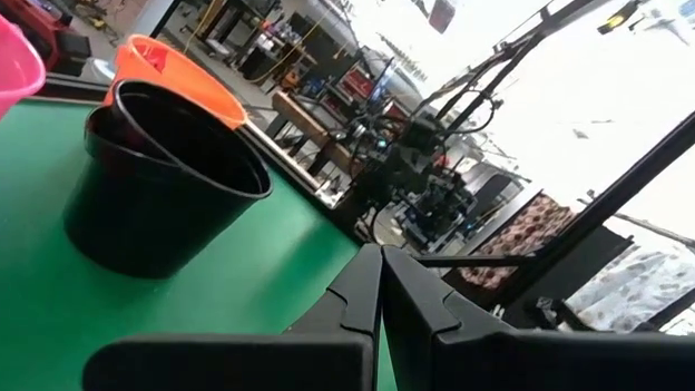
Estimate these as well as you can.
Input: Depth to the spot at (x=620, y=148), please. (in meters) Roughly is fine.
Output: 4.0
Input: Which sits closer to the camera, the spot at (x=148, y=257) or the spot at (x=329, y=56), in this frame?
Output: spot at (x=148, y=257)
Input: which one is more distant the spot at (x=537, y=253) or the spot at (x=528, y=247)
Output: spot at (x=528, y=247)
Input: Can you tell how far the spot at (x=131, y=217) is from the camera in meters? Roughly is fine.
Output: 0.3
Input: How far into the scene is the spot at (x=361, y=27), counting from the camera in meters? Roughly is fine.
Output: 5.1
